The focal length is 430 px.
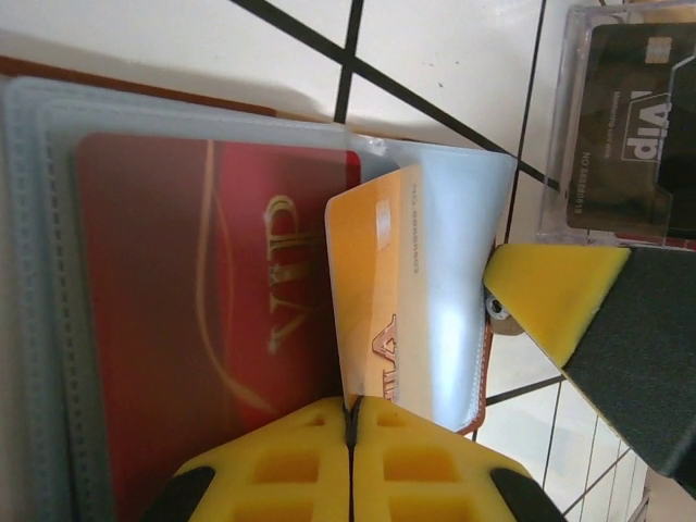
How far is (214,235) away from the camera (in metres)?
0.07

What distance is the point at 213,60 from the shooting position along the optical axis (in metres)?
0.08

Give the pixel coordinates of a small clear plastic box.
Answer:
(631, 121)

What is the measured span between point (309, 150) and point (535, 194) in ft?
0.46

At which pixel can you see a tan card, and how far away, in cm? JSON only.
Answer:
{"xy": [369, 273], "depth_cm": 8.9}

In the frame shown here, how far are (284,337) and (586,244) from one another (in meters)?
0.17

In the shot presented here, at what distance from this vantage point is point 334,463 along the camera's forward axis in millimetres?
65

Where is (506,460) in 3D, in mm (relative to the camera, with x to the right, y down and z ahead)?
(25, 30, 66)

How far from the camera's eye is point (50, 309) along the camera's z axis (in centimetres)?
6.6

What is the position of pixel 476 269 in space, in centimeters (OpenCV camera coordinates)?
(4.1, 0.2, 13.5)

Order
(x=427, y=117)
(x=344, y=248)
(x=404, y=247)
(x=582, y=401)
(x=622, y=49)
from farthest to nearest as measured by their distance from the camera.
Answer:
(x=582, y=401)
(x=622, y=49)
(x=427, y=117)
(x=404, y=247)
(x=344, y=248)

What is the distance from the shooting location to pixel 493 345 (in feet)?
0.58

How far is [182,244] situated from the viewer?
0.07 meters

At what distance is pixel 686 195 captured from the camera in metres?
0.18

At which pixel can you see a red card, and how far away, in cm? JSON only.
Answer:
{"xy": [197, 315], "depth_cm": 7.0}

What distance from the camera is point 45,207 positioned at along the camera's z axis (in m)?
0.06

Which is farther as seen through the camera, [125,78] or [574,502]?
[574,502]

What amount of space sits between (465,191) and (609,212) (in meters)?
0.10

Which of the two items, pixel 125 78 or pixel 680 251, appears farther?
pixel 680 251

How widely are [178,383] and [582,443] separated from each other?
0.32 m
